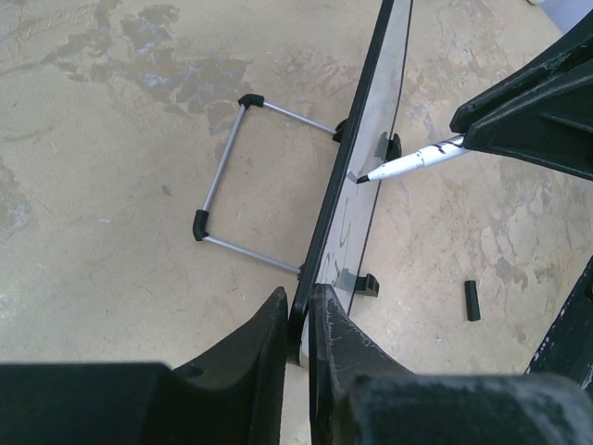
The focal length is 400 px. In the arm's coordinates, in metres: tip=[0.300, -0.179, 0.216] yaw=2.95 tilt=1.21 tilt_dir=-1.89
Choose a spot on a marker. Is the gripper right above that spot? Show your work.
Marker: pixel (444, 150)
Where the gripper would land: (237, 333)
Offset right in the picture ≈ 0.069 m
Offset up in the picture ≈ 0.074 m
Picture right, in the arm's axes = (cos(yaw), sin(yaw)) = (cos(2.95), sin(2.95)) = (-0.982, 0.190)
Picture up, in the arm's axes = (-sin(yaw), cos(yaw)) = (-0.190, -0.982)
Move = offset right × picture right + offset up × picture up = 0.069 × (-0.982, 0.190) + 0.074 × (-0.190, -0.982) = (-0.082, -0.060) m
Goal = tip + move = (0.300, -0.179) + (-0.082, -0.060) = (0.218, -0.239) m
Distance to move = √((-0.082)² + (-0.060)²) = 0.102 m
Lined up (within 0.02 m)? 0.102 ≥ 0.02, so no
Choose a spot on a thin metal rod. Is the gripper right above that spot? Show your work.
Thin metal rod: pixel (218, 241)
Where the gripper would land: (237, 333)
Offset right in the picture ≈ -0.023 m
Offset up in the picture ≈ 0.075 m
Picture right, in the arm's axes = (cos(yaw), sin(yaw)) = (cos(2.95), sin(2.95)) = (-0.982, 0.190)
Picture up, in the arm's axes = (-sin(yaw), cos(yaw)) = (-0.190, -0.982)
Move = offset right × picture right + offset up × picture up = -0.023 × (-0.982, 0.190) + 0.075 × (-0.190, -0.982) = (0.008, -0.078) m
Goal = tip + move = (0.300, -0.179) + (0.008, -0.078) = (0.308, -0.257) m
Distance to move = √(0.008² + (-0.078)²) = 0.078 m
Lined up (within 0.02 m)? 0.078 ≥ 0.02, so no
